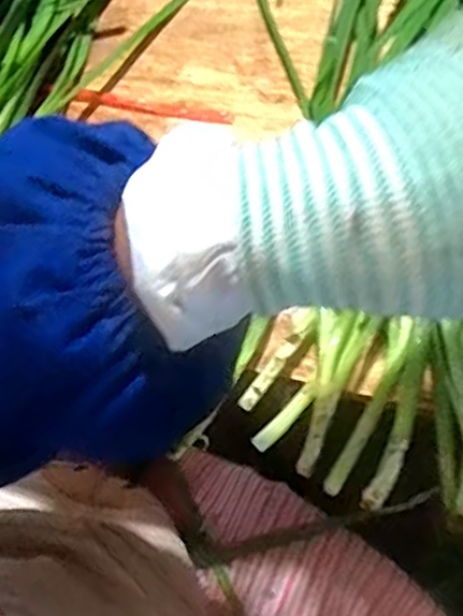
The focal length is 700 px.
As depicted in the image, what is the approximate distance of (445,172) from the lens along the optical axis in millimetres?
163

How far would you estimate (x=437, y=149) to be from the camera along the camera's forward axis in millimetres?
165

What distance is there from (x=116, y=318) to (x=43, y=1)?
29.0cm

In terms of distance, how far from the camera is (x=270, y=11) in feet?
1.376

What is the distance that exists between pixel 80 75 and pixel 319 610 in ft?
1.113

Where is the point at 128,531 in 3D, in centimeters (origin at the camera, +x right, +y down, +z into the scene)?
(-6.0, 12.6, 41.6)

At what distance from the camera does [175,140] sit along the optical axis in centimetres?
20.2

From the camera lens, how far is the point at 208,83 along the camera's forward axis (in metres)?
0.400

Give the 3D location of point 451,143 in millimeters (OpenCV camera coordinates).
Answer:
(52, -40, 164)

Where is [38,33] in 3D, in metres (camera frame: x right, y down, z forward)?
(-0.115, -0.163, 0.393)

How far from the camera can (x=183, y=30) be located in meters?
0.420

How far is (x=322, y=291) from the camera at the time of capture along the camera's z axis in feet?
0.594

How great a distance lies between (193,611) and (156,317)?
26.9 centimetres

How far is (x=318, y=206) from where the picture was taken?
173 mm

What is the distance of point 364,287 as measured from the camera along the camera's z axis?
0.176 m

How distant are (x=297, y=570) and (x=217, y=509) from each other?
6.6 cm
